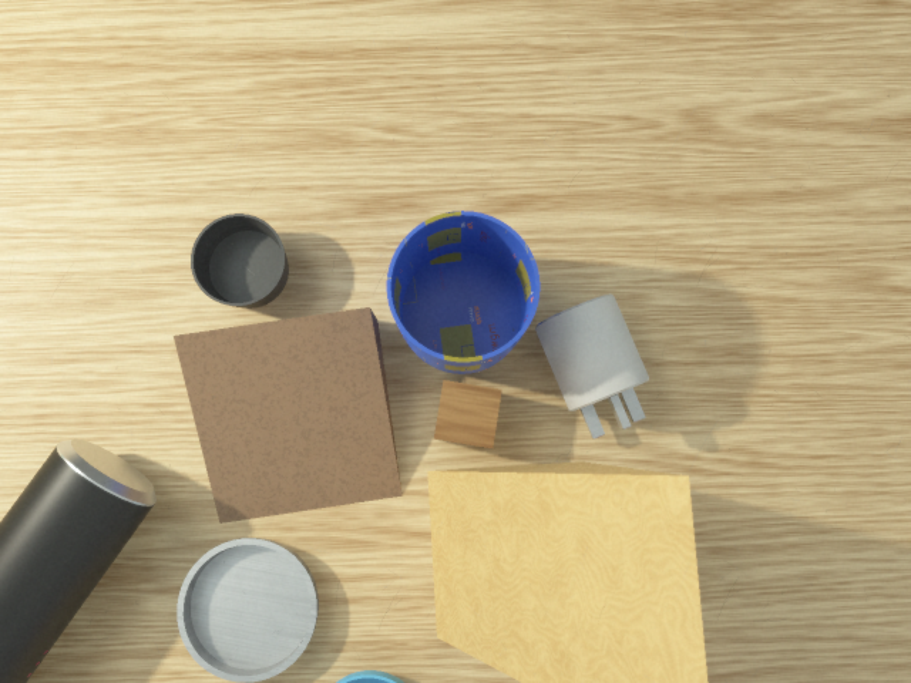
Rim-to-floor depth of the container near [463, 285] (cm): 6.9 cm
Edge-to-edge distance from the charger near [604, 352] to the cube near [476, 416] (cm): 2.8 cm
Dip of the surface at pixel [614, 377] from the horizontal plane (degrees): 3°
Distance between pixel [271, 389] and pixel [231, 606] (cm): 11.2 cm
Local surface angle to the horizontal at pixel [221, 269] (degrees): 0°
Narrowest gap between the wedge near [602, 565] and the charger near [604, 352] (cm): 1.2 cm
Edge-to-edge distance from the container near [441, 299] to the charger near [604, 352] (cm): 0.5 cm
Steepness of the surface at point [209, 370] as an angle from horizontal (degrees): 25°
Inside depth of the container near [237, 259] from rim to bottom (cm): 2.0 cm
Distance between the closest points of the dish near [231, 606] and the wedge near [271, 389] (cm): 0.9 cm
